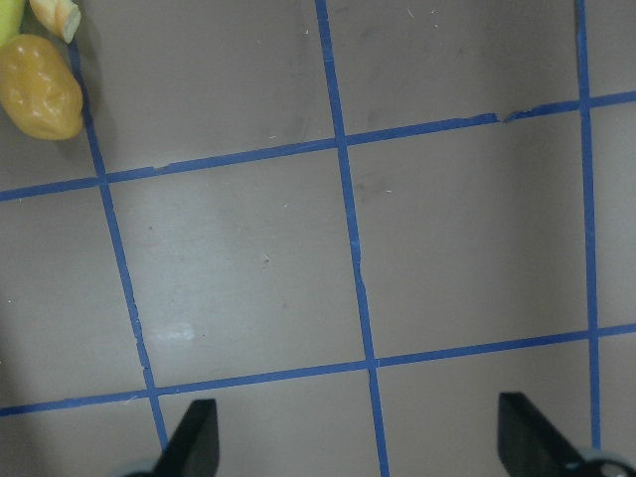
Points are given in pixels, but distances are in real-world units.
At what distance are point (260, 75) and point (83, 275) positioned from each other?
0.917 ft

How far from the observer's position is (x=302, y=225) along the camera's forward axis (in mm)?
473

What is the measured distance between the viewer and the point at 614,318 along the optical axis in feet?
1.601

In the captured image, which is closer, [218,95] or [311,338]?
[218,95]

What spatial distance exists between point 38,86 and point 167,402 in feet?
1.135

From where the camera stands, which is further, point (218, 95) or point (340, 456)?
point (340, 456)

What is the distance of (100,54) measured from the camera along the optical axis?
0.446 metres

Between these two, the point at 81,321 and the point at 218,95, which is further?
the point at 81,321

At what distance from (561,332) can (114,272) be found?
1.574ft

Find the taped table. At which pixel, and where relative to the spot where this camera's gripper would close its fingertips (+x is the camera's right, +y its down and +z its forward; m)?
(229, 257), offset (-0.106, -0.039, 0.321)

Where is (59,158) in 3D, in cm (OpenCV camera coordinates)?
(-26.3, -8.3, 46.6)

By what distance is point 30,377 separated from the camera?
1.687 feet

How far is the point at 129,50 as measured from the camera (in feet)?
1.456

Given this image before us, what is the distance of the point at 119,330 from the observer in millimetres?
501

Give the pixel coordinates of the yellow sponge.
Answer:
(6,14)

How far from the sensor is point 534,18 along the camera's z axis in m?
0.430

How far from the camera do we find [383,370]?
50.5 cm

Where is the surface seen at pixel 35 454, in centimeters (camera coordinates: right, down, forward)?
(-33.1, 25.0, 53.4)

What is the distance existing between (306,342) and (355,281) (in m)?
0.086
